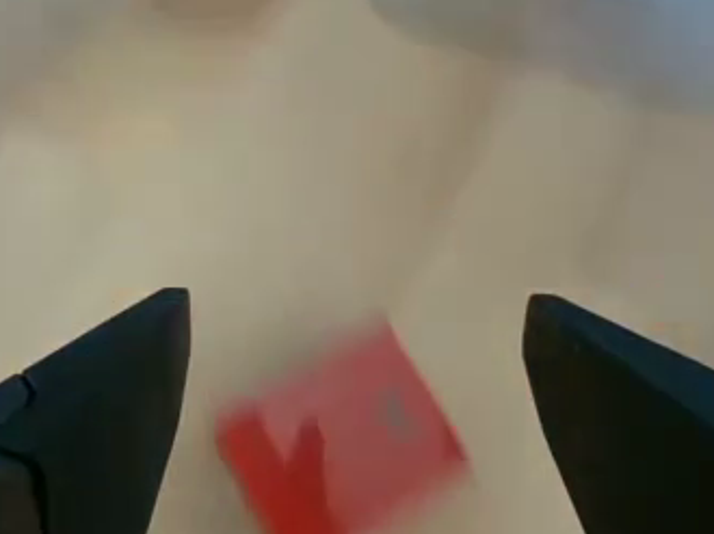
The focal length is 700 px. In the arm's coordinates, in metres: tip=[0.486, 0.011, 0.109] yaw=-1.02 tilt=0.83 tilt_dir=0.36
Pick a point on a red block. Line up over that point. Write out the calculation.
Red block: pixel (338, 448)
Where the gripper would land: (267, 411)
Offset right in the picture ≈ 0.019 m
Offset up in the picture ≈ -0.009 m
Picture right, in the arm's axes = (cos(yaw), sin(yaw)) = (cos(-1.02), sin(-1.02)) = (0.523, -0.852)
Picture up, in the arm's axes = (-sin(yaw), cos(yaw)) = (0.852, 0.523)
Move = offset right * picture right + offset up * picture up = 0.019 * (0.523, -0.852) + (-0.009) * (0.852, 0.523) = (0.002, -0.021) m
Goal = tip + move = (0.486, 0.011) + (0.002, -0.021) = (0.488, -0.010) m
Distance to move = sqrt(0.002^2 + (-0.021)^2) = 0.021 m
Lined up before the move (within 0.02 m)? 0.021 >= 0.02, so no
